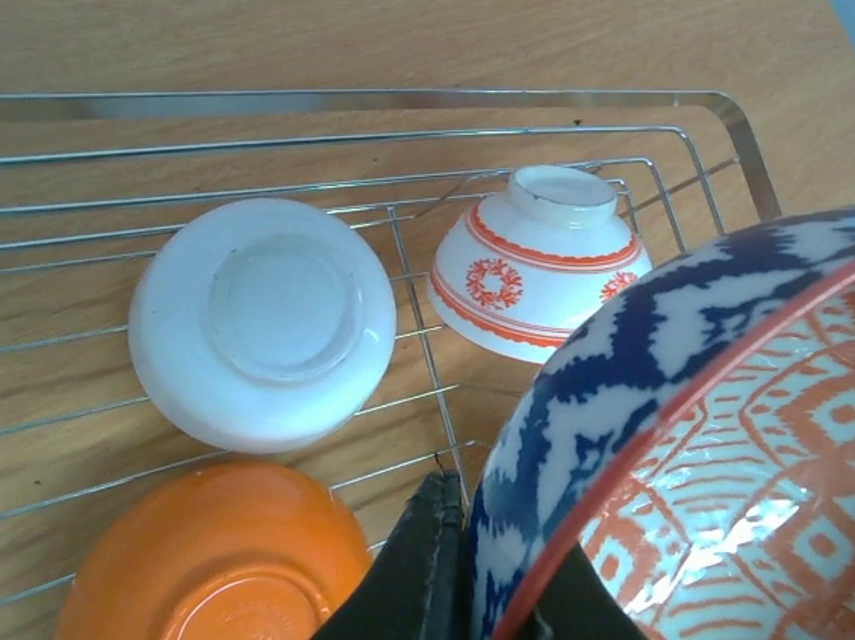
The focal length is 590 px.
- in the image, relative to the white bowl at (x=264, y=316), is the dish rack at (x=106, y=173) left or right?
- Left.
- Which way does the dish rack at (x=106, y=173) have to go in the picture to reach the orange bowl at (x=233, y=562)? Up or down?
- Down.
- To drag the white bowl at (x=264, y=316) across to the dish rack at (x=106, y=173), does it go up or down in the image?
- Up.
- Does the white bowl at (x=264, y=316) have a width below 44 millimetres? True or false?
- False.
